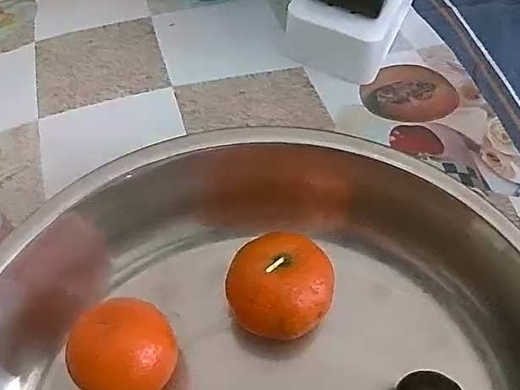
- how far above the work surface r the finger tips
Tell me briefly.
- The fingertips are 49 mm off the work surface.
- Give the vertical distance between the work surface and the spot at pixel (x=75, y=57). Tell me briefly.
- The spot at pixel (x=75, y=57) is 0 mm above the work surface.
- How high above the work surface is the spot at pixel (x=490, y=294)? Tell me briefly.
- Relative to the work surface, the height of the spot at pixel (x=490, y=294) is 16 mm.
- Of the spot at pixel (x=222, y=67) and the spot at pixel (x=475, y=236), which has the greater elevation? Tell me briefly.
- The one that's higher is the spot at pixel (x=475, y=236).
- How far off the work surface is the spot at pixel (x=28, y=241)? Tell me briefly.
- The spot at pixel (x=28, y=241) is 31 mm above the work surface.
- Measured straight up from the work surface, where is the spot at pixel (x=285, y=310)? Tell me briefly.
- The spot at pixel (x=285, y=310) is 24 mm above the work surface.
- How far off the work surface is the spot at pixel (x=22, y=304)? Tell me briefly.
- Measured up from the work surface, the spot at pixel (x=22, y=304) is at 19 mm.
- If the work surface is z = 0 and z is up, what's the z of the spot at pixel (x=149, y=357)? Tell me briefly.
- Relative to the work surface, the height of the spot at pixel (x=149, y=357) is 27 mm.
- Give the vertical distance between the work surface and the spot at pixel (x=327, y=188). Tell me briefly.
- Measured up from the work surface, the spot at pixel (x=327, y=188) is at 19 mm.
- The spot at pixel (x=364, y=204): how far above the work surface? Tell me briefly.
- Relative to the work surface, the height of the spot at pixel (x=364, y=204) is 17 mm.
